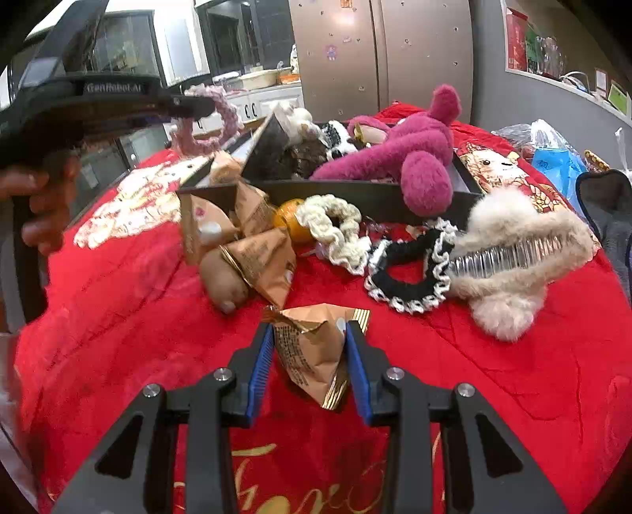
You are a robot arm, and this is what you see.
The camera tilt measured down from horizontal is 44°.
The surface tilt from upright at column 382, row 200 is 0°.
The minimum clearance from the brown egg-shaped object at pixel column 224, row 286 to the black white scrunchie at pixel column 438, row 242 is 79 mm.
